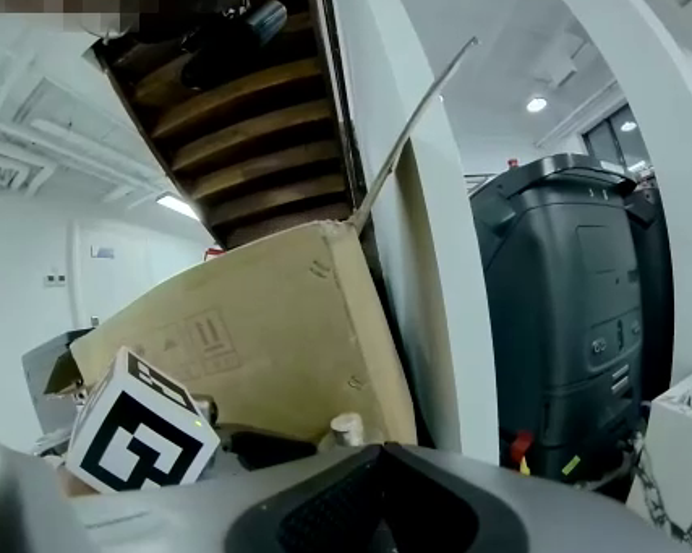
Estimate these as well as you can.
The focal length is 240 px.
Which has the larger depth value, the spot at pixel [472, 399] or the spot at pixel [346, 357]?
The spot at pixel [472, 399]
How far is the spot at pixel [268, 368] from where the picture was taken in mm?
247 mm
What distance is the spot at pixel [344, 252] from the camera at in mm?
237 mm
